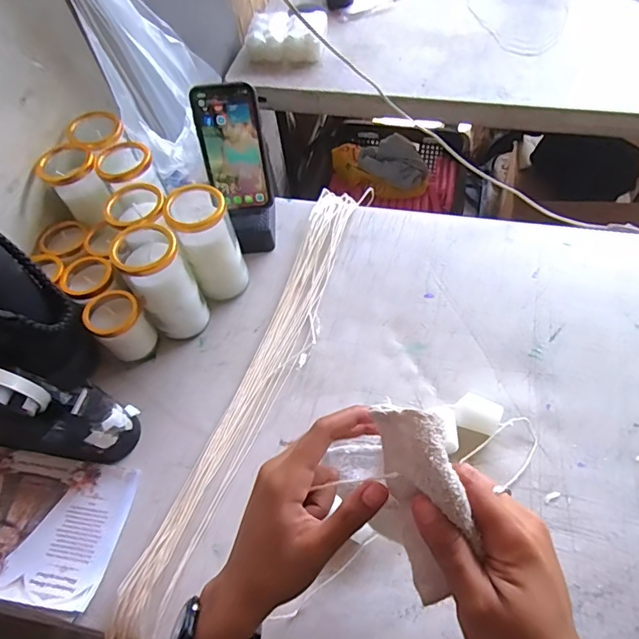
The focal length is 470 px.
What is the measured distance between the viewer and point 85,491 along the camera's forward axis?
520mm

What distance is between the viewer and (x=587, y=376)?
532 millimetres

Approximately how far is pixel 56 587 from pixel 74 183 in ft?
1.516

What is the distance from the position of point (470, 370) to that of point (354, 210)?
1.018 ft

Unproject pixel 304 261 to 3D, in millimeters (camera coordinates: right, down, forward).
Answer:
(-19, -80, 660)

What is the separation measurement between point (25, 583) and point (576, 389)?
0.610 meters

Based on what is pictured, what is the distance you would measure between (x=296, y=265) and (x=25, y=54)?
406 mm

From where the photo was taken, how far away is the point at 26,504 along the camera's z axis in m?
0.520

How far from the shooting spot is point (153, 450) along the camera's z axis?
53.9 centimetres

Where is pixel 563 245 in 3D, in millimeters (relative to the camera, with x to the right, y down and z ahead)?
(345, -104, 649)

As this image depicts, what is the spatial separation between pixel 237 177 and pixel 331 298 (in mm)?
198

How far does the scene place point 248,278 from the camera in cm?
65.8

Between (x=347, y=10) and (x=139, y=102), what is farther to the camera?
(x=347, y=10)

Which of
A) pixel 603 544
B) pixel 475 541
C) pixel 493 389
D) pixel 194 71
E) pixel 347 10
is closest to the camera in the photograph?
pixel 475 541

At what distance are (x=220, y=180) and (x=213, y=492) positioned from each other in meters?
0.381

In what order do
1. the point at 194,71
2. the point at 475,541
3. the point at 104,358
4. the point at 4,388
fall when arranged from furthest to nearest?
1. the point at 194,71
2. the point at 104,358
3. the point at 4,388
4. the point at 475,541

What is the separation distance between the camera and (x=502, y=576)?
0.779 feet

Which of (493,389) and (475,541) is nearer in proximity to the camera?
(475,541)

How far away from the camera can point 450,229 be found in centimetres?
68.1

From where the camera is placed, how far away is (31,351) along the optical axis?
21.06 inches

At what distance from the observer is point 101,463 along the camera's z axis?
1.747ft

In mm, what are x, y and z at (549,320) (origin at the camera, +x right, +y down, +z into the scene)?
(290, 1, 578)

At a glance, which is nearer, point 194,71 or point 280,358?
point 280,358
